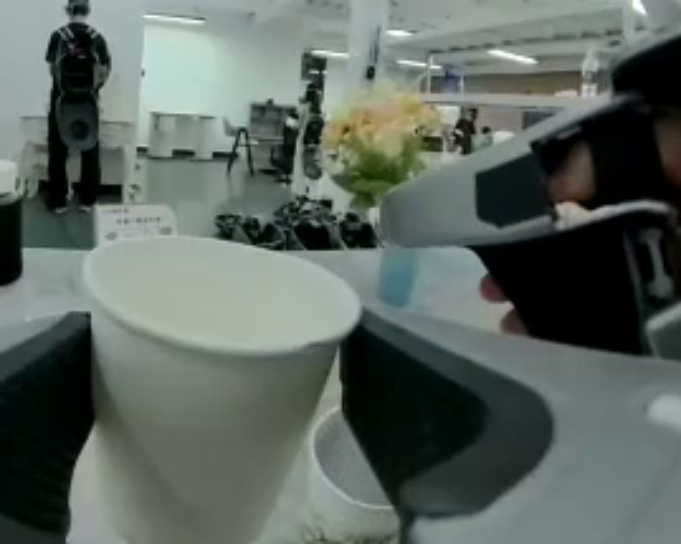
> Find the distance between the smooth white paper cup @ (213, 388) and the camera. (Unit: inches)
Roughly 3.5 in from the viewpoint.
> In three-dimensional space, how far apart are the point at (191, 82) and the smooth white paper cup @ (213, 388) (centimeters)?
547.7 cm or so.
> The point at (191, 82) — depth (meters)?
It's about 4.510 m away.
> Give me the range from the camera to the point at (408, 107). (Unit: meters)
That's 0.480 m.
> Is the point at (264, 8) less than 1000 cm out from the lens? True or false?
True
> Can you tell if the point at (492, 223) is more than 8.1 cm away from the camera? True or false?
True
